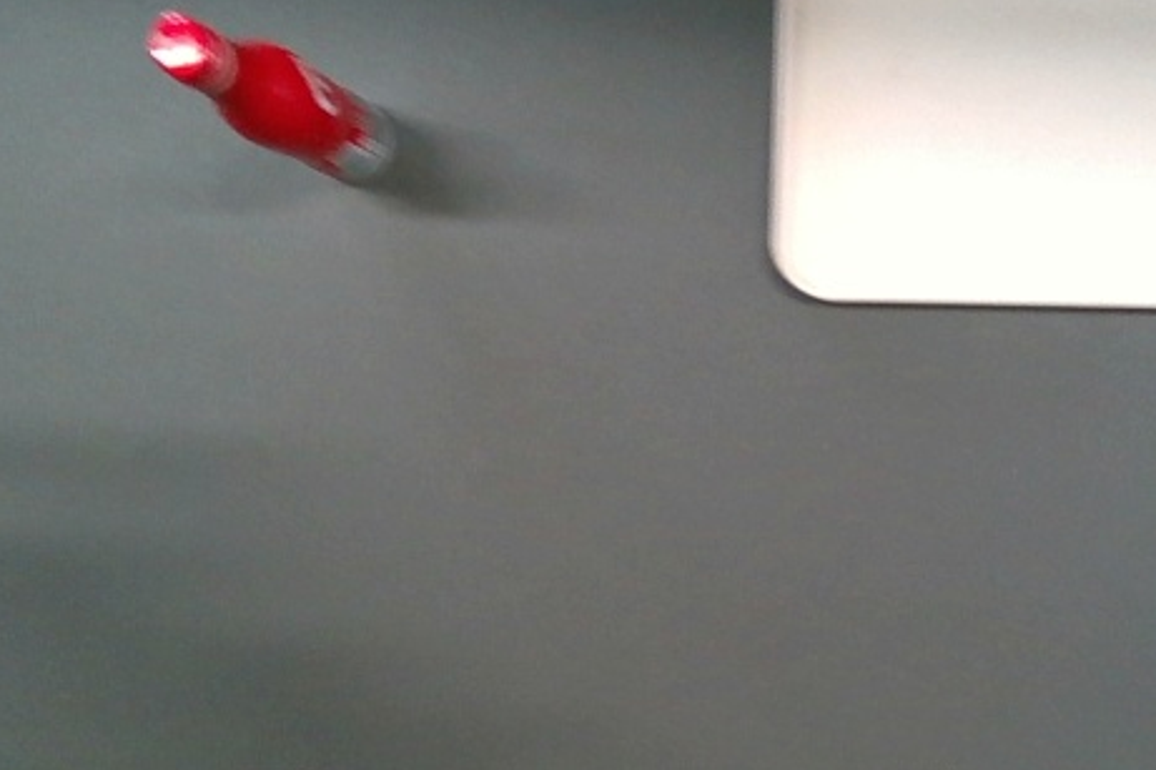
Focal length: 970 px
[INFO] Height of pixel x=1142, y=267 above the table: 0 mm
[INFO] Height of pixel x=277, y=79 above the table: 131 mm
